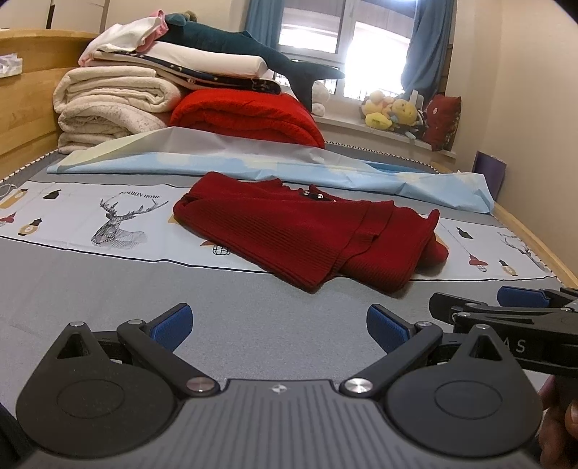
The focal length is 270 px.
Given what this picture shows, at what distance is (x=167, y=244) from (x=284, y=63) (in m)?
0.907

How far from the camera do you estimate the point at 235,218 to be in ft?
1.645

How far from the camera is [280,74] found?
98.3cm

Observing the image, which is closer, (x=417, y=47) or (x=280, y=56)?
(x=280, y=56)

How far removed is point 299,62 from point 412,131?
91.1 centimetres

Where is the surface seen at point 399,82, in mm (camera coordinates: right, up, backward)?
(998, 1341, -1842)

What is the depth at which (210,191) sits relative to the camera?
602 mm

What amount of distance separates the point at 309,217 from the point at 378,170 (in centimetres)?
62.2

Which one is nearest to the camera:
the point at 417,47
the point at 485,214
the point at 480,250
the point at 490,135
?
the point at 480,250

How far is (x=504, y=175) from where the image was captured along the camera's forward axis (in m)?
1.154

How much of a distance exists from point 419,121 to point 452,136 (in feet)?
0.772

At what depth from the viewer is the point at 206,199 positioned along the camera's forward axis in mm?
529

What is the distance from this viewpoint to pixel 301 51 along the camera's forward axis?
6.153ft

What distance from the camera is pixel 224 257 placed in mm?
457

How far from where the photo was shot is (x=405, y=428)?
42 mm

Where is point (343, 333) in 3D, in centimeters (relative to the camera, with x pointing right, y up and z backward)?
(8.4, -12.7, -34.8)

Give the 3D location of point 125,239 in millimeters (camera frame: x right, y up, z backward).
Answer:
(-298, 3, -454)

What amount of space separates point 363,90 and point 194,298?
2.326 meters

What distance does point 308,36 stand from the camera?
71.64 inches

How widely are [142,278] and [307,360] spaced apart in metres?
0.275

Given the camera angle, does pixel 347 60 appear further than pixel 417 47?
Yes

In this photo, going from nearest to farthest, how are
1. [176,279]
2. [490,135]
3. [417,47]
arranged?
[176,279], [490,135], [417,47]

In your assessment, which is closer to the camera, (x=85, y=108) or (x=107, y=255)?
(x=107, y=255)
